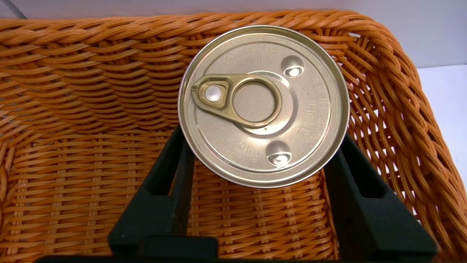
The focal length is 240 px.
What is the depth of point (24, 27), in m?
0.117
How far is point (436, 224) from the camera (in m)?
0.118
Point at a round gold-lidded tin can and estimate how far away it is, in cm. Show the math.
Location: (265, 108)
Opposite edges: (179, 94), (348, 118)
Apparent size = sqrt((348 - 179)^2 + (118 - 94)^2) = 171 px
Physical size ≈ 7.1 cm
Distance from the camera = focal length * physical size / apparent size = 240 * 7.1 / 171 = 10.0 cm
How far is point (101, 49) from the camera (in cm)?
12.7
